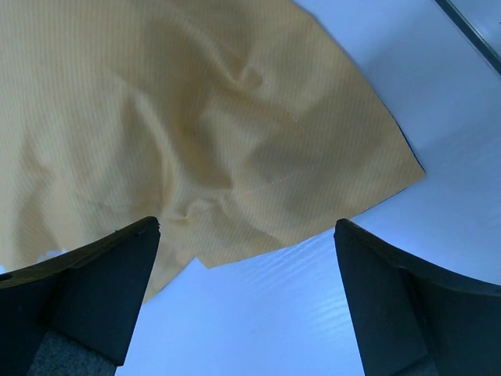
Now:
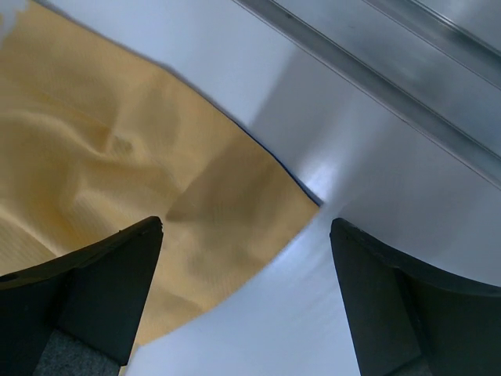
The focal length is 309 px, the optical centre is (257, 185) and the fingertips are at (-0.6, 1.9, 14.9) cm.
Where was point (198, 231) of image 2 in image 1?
[310, 171]
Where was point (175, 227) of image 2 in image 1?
[289, 163]
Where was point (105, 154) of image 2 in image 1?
[238, 82]
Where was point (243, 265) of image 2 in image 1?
[336, 212]
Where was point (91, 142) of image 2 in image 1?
[229, 68]
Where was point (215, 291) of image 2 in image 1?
[302, 230]
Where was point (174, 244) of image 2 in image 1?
[280, 179]
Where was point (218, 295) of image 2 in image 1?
[303, 234]
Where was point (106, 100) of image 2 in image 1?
[243, 31]
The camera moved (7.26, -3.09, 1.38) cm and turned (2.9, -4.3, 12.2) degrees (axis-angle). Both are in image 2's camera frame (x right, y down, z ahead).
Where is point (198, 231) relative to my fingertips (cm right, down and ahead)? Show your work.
In image 1: (310, 171)
Lens distortion: small
Without the rotation = (310, 171) rotated by (-2.9, 4.3, -12.2) degrees = (331, 173)
Disparity in x = 331 - 198 = 133 px
Pixels from centre = 331 - 257 = 74 px
Depth = (focal length · move right - pixels from centre · move ahead) / disparity = (309 · 7.26 - 74 · 1.38) / 133 = (2243.34 - 102.12) / 133 = 2141.22 / 133 = 16.1 cm
Right of the camera = (x - centre x) · depth / focal length = (198 - 257) · 16.1 / 309 = -3.1 cm
Down from the camera = (y - centre y) · depth / focal length = (231 - 185) · 16.1 / 309 = 2.4 cm
From the fingertips = (right, down, depth) - fingertips = (-3.1, 2.4, 16.1) - (-0.6, 1.9, 14.9) = (-2.5, 0.5, 1.2) cm
Would closing now pinch that exact spot? maybe
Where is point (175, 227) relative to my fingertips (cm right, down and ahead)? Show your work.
In image 1: (289, 163)
Lens distortion: small
Without the rotation = (289, 163) rotated by (-2.9, 4.3, -12.2) degrees = (309, 170)
Disparity in x = 309 - 175 = 134 px
Pixels from centre = 309 - 257 = 52 px
Depth = (focal length · move right - pixels from centre · move ahead) / disparity = (309 · 7.26 - 52 · 1.38) / 134 = (2243.34 - 71.76) / 134 = 2171.58 / 134 = 16.2 cm
Right of the camera = (x - centre x) · depth / focal length = (175 - 257) · 16.2 / 309 = -4.3 cm
Down from the camera = (y - centre y) · depth / focal length = (227 - 185) · 16.2 / 309 = 2.2 cm
From the fingertips = (right, down, depth) - fingertips = (-4.3, 2.2, 16.2) - (-0.6, 1.9, 14.9) = (-3.7, 0.3, 1.3) cm
Would closing now pinch that exact spot? maybe
